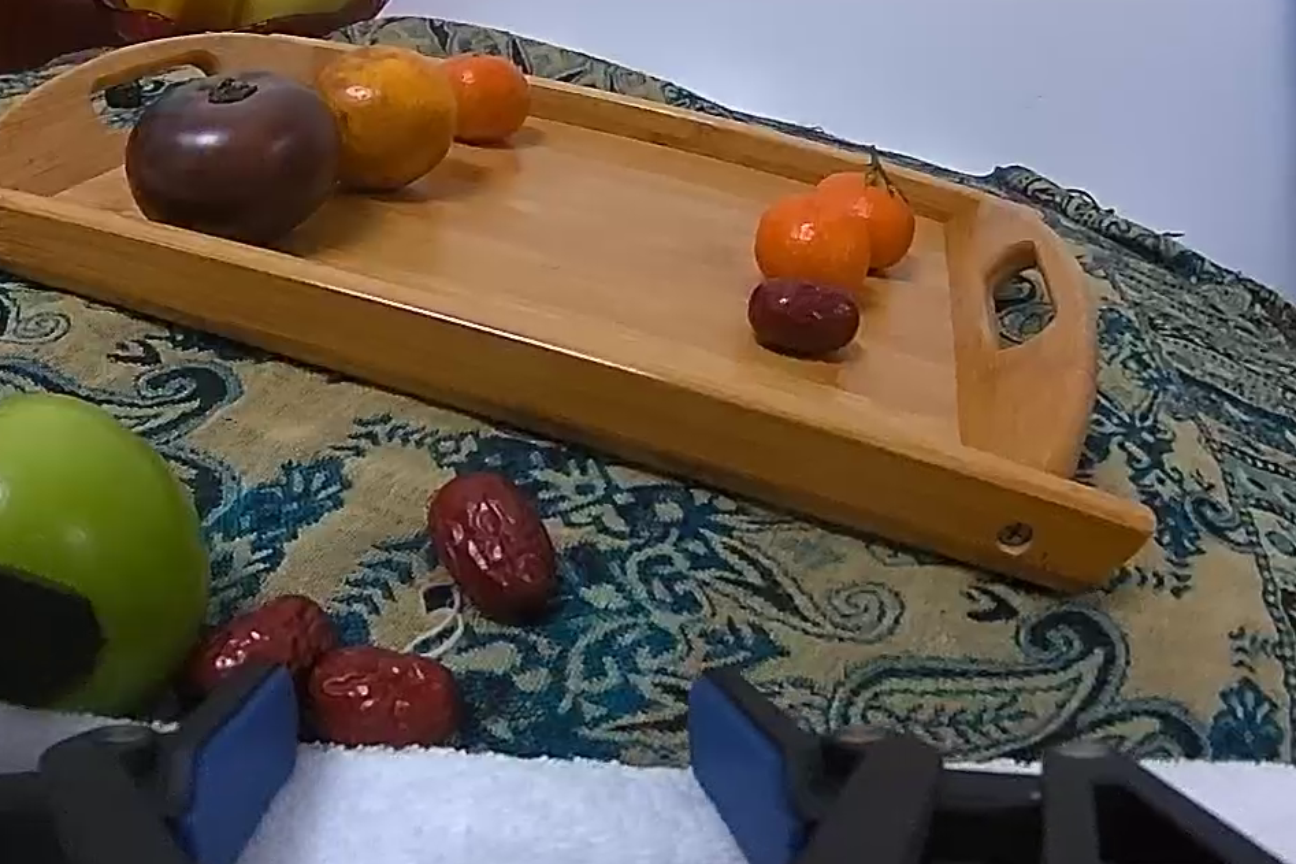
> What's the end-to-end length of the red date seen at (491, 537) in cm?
3.2 cm
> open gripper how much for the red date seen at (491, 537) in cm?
2.1 cm
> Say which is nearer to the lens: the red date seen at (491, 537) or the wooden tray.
The red date
